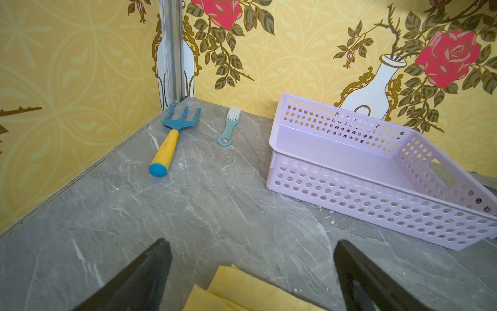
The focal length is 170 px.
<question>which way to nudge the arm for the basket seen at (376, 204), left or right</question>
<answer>The basket seen at (376, 204)? right.</answer>
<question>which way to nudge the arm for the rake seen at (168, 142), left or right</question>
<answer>The rake seen at (168, 142)? left.</answer>
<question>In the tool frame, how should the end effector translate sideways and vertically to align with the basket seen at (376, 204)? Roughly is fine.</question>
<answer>It's 0.19 m to the right and 0.09 m down in the gripper's frame.</answer>
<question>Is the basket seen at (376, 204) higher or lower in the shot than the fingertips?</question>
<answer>The basket seen at (376, 204) is higher in the shot.</answer>
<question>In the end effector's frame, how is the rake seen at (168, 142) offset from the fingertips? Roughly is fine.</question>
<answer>Using the gripper's own axes, the move from the fingertips to the rake seen at (168, 142) is 0.14 m to the left, 0.04 m down and 0.22 m forward.</answer>
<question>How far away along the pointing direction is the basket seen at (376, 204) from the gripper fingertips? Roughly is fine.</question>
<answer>Roughly 0.13 m ahead of the tips.</answer>
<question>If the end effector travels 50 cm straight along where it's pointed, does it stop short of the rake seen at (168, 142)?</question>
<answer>No</answer>
